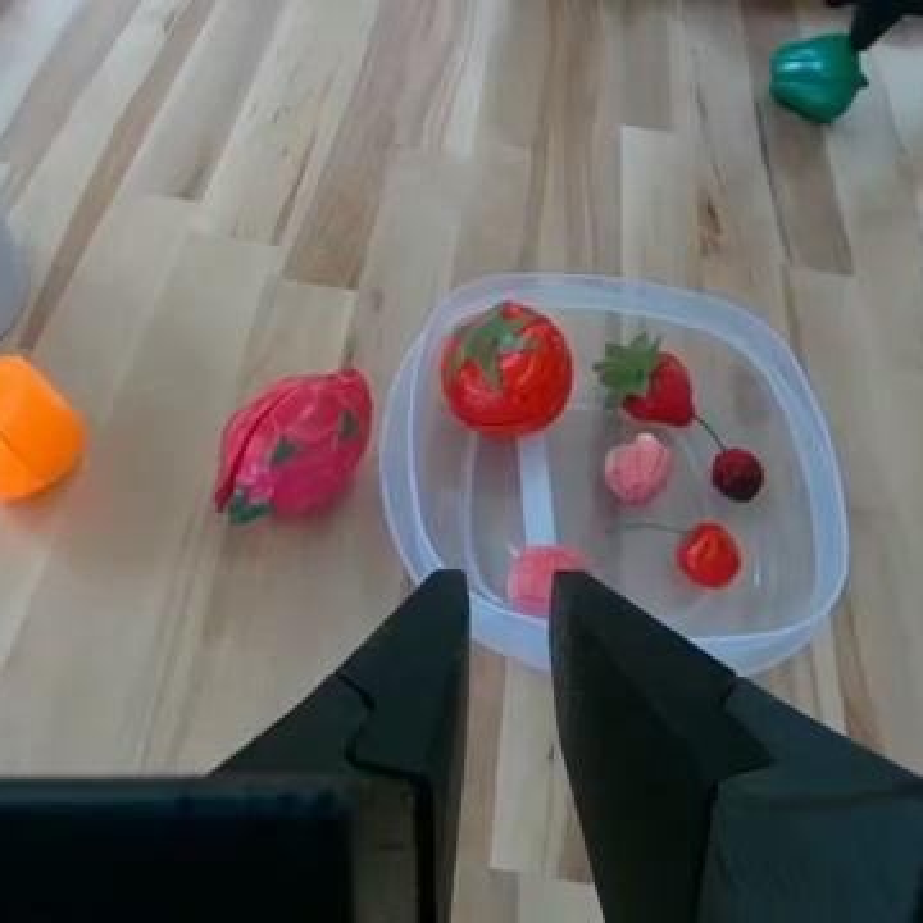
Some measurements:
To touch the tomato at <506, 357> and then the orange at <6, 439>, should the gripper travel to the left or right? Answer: left
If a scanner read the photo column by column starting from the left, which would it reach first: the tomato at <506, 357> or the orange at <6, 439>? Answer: the orange
